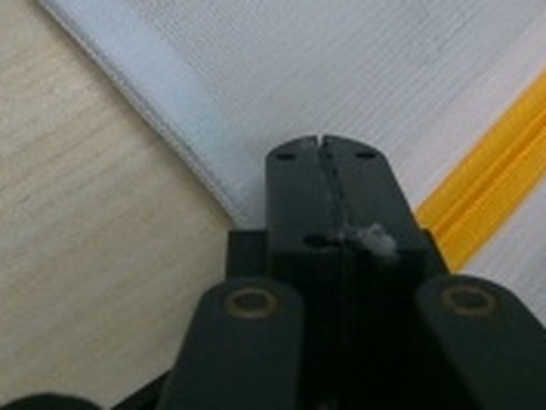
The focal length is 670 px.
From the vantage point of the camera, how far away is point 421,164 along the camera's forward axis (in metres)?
0.123

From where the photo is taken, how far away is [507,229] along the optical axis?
12.7cm

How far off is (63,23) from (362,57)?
5.3 cm

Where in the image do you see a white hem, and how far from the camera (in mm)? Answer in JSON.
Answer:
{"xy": [106, 47], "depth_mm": 108}

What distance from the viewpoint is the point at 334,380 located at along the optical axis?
74 mm

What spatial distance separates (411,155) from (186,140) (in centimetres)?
4.2

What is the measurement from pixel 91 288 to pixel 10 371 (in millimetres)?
16

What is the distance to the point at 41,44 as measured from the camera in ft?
0.346

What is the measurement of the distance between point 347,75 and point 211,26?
26 mm

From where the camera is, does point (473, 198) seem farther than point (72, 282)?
Yes

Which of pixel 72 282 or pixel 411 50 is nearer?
pixel 72 282

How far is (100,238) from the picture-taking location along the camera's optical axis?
0.344 ft

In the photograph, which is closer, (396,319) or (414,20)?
(396,319)

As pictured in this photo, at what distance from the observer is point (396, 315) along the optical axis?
73 mm

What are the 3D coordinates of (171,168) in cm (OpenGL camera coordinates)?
(-1.7, 0.6, -10.9)

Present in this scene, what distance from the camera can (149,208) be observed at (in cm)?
10.8

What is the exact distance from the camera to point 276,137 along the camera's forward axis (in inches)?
4.52

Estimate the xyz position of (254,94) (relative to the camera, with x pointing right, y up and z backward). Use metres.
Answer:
(-0.003, 0.019, -0.114)
